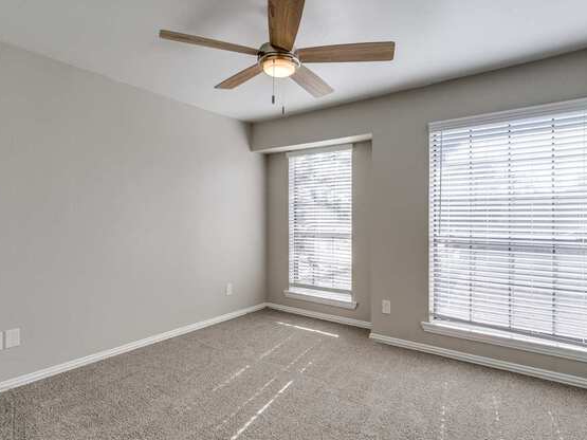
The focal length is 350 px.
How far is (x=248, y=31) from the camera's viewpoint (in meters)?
2.26

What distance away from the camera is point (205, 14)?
6.85 ft

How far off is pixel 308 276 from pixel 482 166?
235cm

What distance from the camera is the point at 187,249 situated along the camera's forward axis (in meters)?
3.73

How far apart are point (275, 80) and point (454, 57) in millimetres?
1435

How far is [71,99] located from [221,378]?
2.49 metres

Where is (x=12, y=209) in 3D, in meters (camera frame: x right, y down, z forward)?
(-2.00, -0.07, 2.49)

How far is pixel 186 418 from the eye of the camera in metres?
2.11

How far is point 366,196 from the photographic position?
12.7ft

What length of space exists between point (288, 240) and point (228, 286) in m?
0.95

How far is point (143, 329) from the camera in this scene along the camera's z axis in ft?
10.9

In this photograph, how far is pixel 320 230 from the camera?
14.0 feet

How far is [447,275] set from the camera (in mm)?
3109

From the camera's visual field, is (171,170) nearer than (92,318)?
No

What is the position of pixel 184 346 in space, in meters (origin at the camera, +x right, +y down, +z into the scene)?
(-1.02, 1.18, 3.27)

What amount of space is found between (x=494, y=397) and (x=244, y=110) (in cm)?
347

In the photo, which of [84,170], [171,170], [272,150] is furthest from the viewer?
[272,150]

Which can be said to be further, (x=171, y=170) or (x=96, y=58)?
(x=171, y=170)

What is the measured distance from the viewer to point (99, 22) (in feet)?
7.18

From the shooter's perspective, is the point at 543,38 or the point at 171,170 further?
the point at 171,170

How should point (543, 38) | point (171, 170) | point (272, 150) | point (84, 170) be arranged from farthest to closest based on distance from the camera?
point (272, 150) → point (171, 170) → point (84, 170) → point (543, 38)

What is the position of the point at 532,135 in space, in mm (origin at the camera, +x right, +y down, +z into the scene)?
(1856, -653, 2697)

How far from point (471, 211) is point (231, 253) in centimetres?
265
